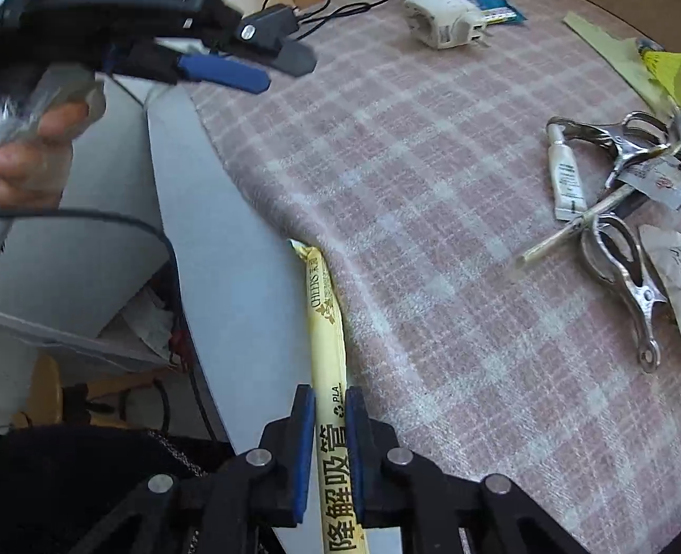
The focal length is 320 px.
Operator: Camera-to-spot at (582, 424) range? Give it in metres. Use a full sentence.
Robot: In this image, the depth of the spot at (582, 424) is roughly 0.110 metres.
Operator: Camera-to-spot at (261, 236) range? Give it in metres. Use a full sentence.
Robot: In this image, the depth of the spot at (261, 236) is roughly 0.211 metres.
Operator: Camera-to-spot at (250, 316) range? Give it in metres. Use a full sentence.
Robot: In this image, the depth of the spot at (250, 316) is roughly 0.191 metres.
